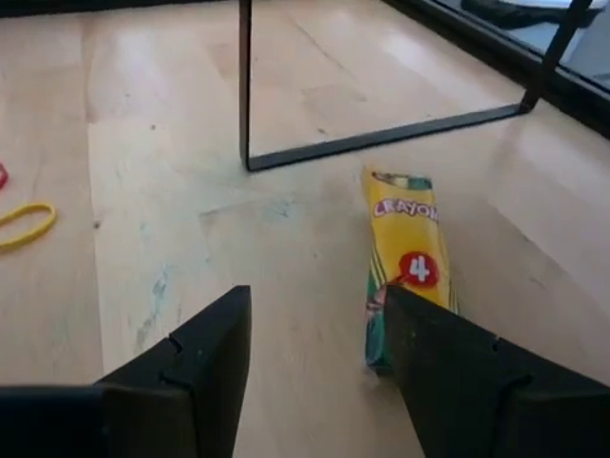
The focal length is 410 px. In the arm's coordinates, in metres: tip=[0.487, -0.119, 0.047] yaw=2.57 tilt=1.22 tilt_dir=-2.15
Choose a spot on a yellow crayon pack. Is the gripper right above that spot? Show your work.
Yellow crayon pack: at (408, 261)
Where the gripper would land: (306, 384)
Offset right in the picture: about 0.036 m
Offset up in the picture: about 0.034 m
Picture right, in the arm's axes = (cos(yaw), sin(yaw)) = (cos(2.57), sin(2.57)) = (-0.841, 0.541)
Picture up, in the arm's axes = (-sin(yaw), cos(yaw)) = (-0.541, -0.841)
Move = offset right * picture right + offset up * picture up = 0.036 * (-0.841, 0.541) + 0.034 * (-0.541, -0.841) = (-0.049, -0.009) m
New position = tip + move = (0.487, -0.119) + (-0.049, -0.009) = (0.438, -0.128) m
Distance to move = sqrt((-0.049)^2 + (-0.009)^2) = 0.050 m
Lined up (within 0.02 m)? 0.050 >= 0.02, so no
